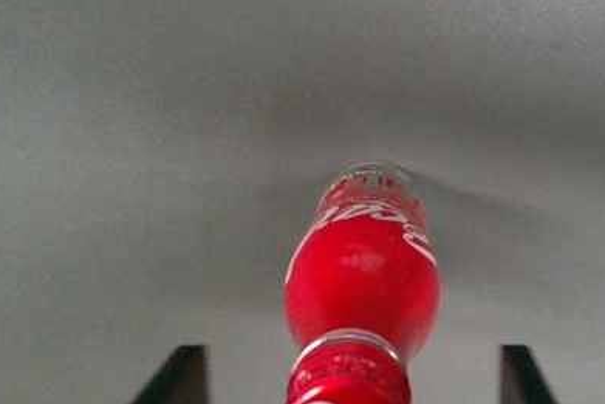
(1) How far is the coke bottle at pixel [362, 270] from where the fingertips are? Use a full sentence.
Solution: Right now, the coke bottle at pixel [362, 270] is 0.026 meters from the gripper tips.
